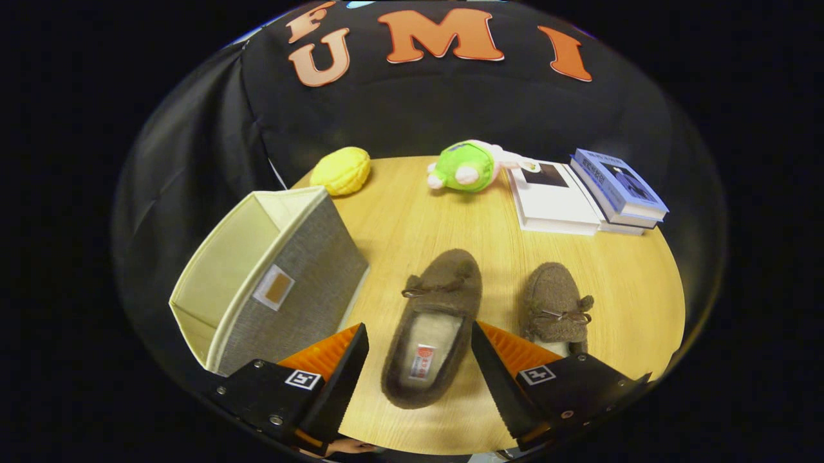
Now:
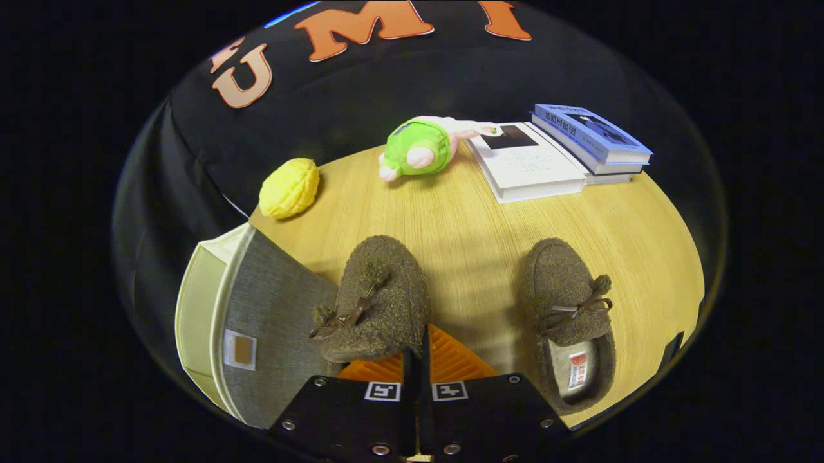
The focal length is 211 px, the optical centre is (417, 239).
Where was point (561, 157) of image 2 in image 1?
[584, 201]
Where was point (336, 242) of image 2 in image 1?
[374, 228]
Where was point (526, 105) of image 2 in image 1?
[568, 147]
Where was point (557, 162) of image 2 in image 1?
[580, 205]
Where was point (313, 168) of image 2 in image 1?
[367, 160]
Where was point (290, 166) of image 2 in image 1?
[349, 152]
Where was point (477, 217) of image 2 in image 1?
[500, 235]
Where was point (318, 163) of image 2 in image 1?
[371, 156]
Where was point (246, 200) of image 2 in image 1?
[288, 171]
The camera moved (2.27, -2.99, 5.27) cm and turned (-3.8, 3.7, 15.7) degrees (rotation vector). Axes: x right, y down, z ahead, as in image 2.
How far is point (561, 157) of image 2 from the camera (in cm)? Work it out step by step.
Same point in image 1: (584, 201)
Lens distortion: too large to triangulate
Estimated depth: about 29.9 cm
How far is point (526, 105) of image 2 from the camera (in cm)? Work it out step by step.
Same point in image 1: (568, 147)
Lens distortion: too large to triangulate
Estimated depth: about 45.4 cm
